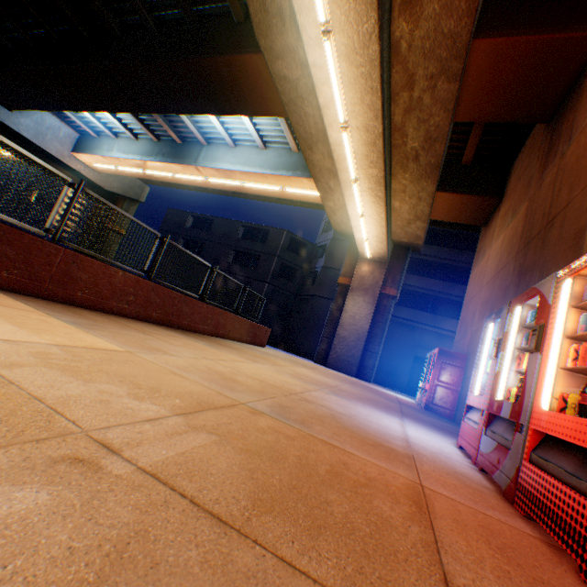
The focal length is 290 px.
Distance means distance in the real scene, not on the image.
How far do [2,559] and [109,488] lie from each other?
1.13ft

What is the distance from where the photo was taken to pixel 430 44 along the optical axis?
5.61 m

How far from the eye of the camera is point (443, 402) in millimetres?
9055

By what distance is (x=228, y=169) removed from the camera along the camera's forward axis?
14.6 metres

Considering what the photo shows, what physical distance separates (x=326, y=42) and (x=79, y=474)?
23.1 ft

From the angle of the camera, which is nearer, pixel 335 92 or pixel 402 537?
pixel 402 537

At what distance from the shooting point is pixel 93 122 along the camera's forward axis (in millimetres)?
17766

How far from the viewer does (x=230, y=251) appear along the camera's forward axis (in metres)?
32.5

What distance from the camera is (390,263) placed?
51.3ft

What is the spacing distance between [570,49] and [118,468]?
30.4ft

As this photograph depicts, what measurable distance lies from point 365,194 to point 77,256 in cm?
843

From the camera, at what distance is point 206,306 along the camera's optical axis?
9.04 meters

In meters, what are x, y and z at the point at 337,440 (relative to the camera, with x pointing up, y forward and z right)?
(-1.25, 2.49, 0.38)

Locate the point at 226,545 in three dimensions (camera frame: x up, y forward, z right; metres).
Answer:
(-0.78, 0.92, -0.21)

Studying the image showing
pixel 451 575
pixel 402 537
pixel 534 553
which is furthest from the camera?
pixel 534 553

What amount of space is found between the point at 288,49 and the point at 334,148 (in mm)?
2530

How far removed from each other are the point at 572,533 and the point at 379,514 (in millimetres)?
1170

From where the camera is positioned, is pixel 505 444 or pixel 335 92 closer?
pixel 505 444

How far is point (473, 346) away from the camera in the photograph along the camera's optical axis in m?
8.64

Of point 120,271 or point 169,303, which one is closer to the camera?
point 120,271

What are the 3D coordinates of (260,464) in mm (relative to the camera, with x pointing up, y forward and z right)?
(-902, 1548, -177)

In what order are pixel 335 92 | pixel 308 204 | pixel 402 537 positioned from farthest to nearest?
pixel 308 204, pixel 335 92, pixel 402 537

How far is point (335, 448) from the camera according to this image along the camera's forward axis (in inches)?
88.1
